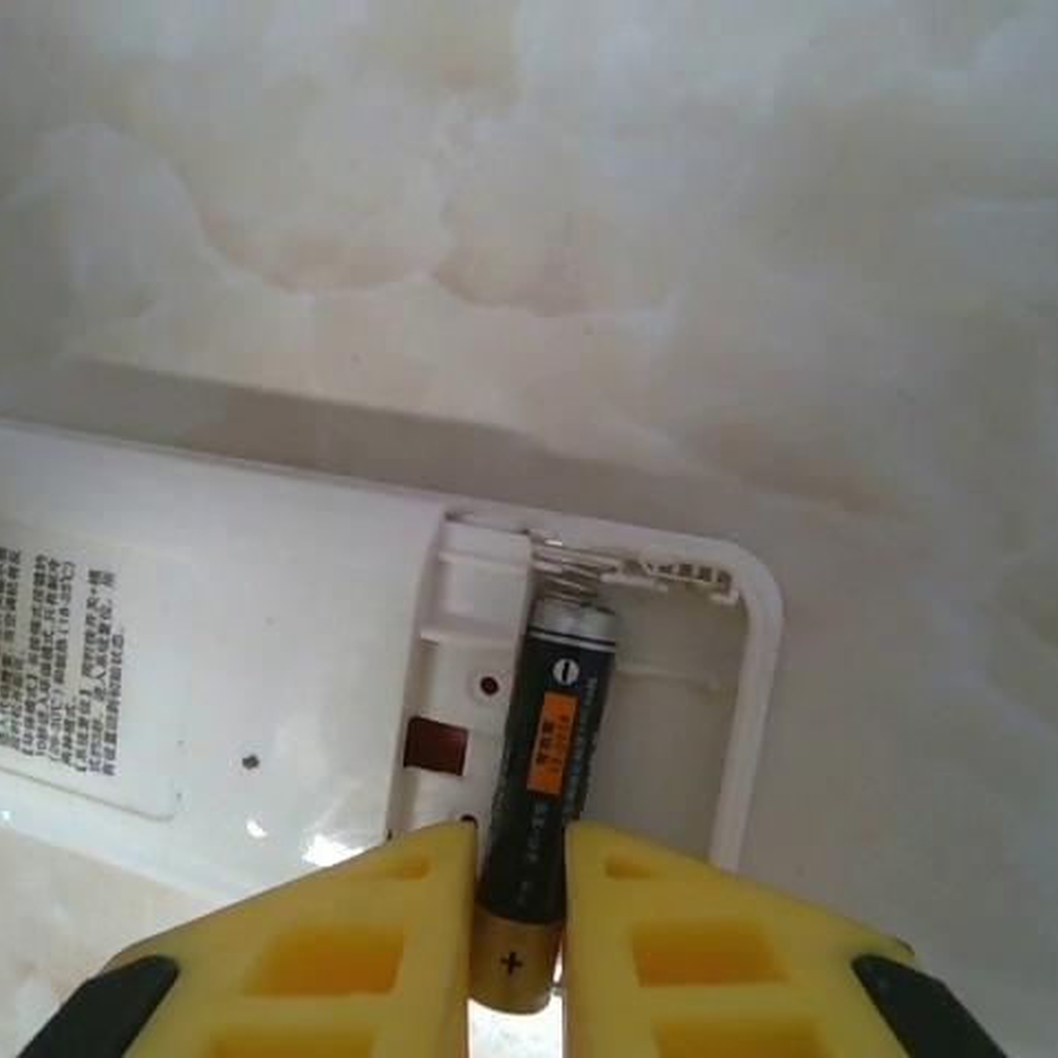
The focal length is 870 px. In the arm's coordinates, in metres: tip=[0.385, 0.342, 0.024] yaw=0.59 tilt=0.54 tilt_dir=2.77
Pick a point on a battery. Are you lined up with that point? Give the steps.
Battery: pixel (569, 633)
Spot straight below the gripper: (515, 865)
Offset right in the image ≈ 0.006 m
Offset up in the image ≈ 0.026 m
Image right, in the arm's axes = (cos(yaw), sin(yaw)) = (cos(0.59), sin(0.59)) = (0.831, 0.556)
Image up, in the arm's axes = (-sin(yaw), cos(yaw)) = (-0.556, 0.831)
Move = offset right · image right + offset up · image up = 0.006 · (0.831, 0.556) + 0.026 · (-0.556, 0.831) = (-0.009, 0.025) m
Goal = tip + move = (0.385, 0.342) + (-0.009, 0.025) = (0.376, 0.367) m
Length of the move = √((-0.009)² + 0.025²) = 0.027 m
Lined up (within 0.02 m)? 0.027 ≥ 0.02, so no
